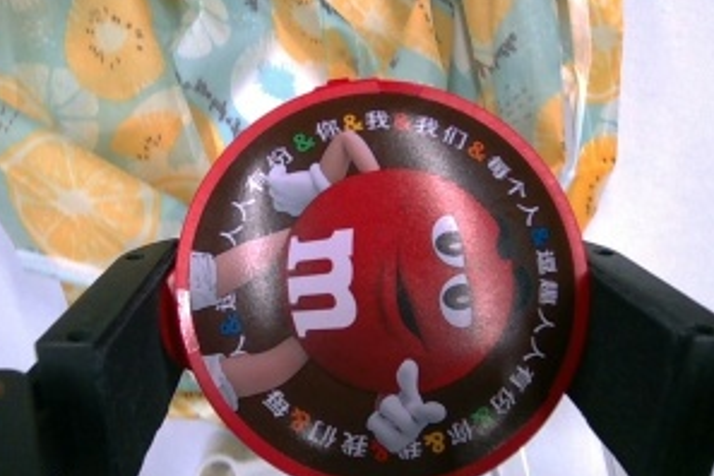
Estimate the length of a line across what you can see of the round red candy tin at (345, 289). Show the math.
True size ≈ 6.4 cm
Edge pixels: (176, 289), (585, 289)
Size in the image = 585 - 176 = 409 px
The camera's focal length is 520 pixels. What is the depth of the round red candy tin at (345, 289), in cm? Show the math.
Depth = focal length * true size / size in the image = 520 * 6.4 / 409 = 8.1 cm
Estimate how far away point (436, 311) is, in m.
0.082
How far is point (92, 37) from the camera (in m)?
0.201
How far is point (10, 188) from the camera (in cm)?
17.0
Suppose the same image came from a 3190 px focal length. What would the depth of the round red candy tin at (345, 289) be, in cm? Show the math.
Depth = focal length * true size / size in the image = 3190 * 6.4 / 409 = 49.9 cm
